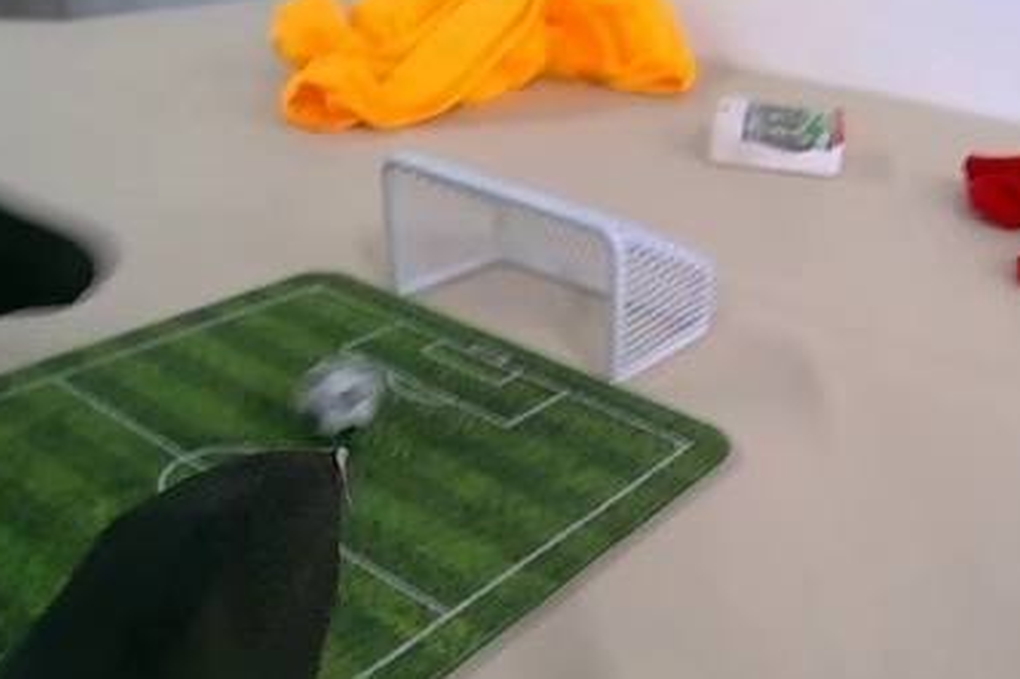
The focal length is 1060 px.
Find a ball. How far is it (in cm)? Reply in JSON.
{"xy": [344, 393], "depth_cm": 32.8}
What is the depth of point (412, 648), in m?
0.249
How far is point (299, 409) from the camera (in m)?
0.334
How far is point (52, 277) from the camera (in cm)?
27.2
